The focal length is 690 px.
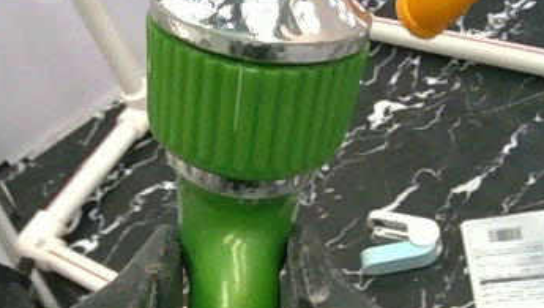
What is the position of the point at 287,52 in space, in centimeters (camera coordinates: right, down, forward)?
(0.2, -1.6, 10.6)

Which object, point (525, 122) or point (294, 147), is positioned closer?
point (294, 147)

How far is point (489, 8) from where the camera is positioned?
745 mm

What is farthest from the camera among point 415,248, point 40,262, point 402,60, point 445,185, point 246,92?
point 402,60

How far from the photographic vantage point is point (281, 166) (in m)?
0.12

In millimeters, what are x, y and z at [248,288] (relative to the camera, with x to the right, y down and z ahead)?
(-4, 25, 125)

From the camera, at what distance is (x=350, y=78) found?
11.5cm

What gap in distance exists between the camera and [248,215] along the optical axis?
0.12 m

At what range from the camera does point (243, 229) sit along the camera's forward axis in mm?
126

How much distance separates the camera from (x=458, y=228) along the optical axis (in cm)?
59.1

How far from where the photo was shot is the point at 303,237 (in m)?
0.13

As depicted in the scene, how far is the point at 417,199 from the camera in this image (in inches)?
24.39

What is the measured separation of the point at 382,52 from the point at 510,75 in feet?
0.45

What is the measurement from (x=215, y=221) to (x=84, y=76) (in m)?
0.76

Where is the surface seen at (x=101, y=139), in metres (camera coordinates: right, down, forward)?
(-0.194, -0.016, 0.778)

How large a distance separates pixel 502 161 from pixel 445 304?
0.15 m

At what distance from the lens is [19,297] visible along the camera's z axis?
1.729ft

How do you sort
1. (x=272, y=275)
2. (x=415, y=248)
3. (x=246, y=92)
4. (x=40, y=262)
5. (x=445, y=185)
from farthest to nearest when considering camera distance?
(x=40, y=262) → (x=445, y=185) → (x=415, y=248) → (x=272, y=275) → (x=246, y=92)

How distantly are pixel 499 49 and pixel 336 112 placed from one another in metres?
0.61

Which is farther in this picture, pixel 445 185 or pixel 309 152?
pixel 445 185

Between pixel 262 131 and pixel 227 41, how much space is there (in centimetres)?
1.6

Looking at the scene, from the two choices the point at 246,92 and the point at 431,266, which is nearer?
the point at 246,92

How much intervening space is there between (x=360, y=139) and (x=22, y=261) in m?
0.34
